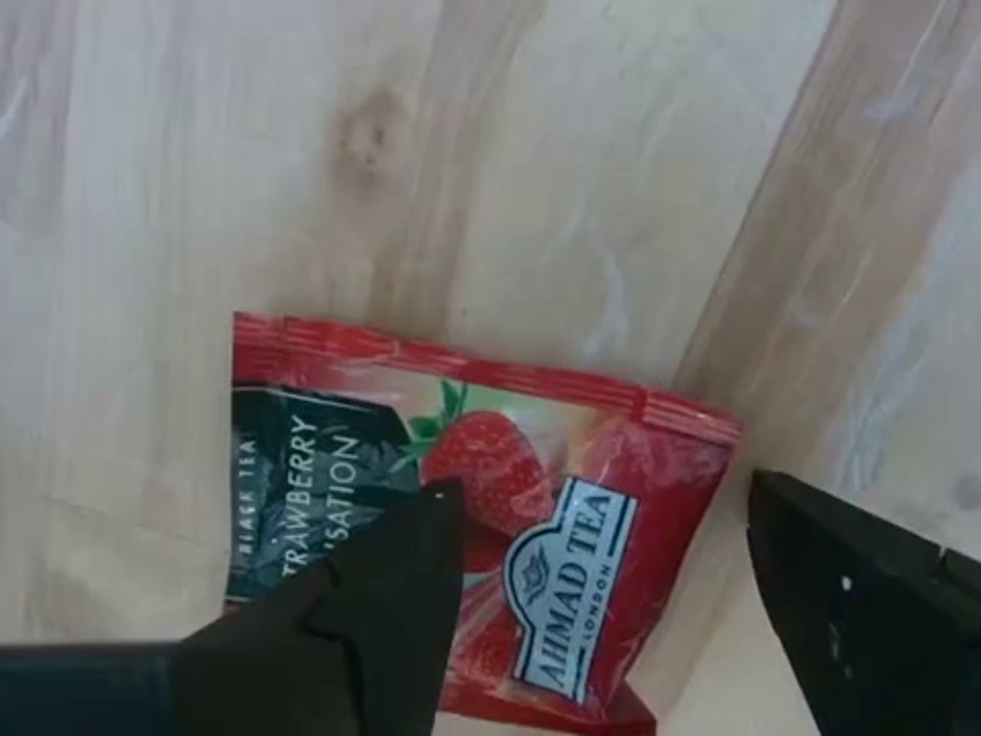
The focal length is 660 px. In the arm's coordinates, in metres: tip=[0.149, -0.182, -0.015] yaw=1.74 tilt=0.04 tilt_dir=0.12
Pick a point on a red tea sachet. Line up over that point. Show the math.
Red tea sachet: pixel (473, 510)
Going straight down, the gripper lands at: (600, 489)
Error right in the image ≈ -0.020 m
Error up in the image ≈ 0.001 m
Image right, in the arm's axes = (cos(yaw), sin(yaw)) = (cos(1.74), sin(1.74)) = (-0.168, 0.986)
Image up, in the arm's axes = (-sin(yaw), cos(yaw)) = (-0.986, -0.168)
Move = error right × image right + error up × image up = -0.020 × (-0.168, 0.986) + 0.001 × (-0.986, -0.168) = (0.002, -0.020) m
New position = tip + move = (0.149, -0.182) + (0.002, -0.020) = (0.151, -0.202) m
Length of the move = √(0.002² + (-0.020)²) = 0.02010 m
Lined up already (within 0.02 m)? 0.02010 ≥ 0.02, so no
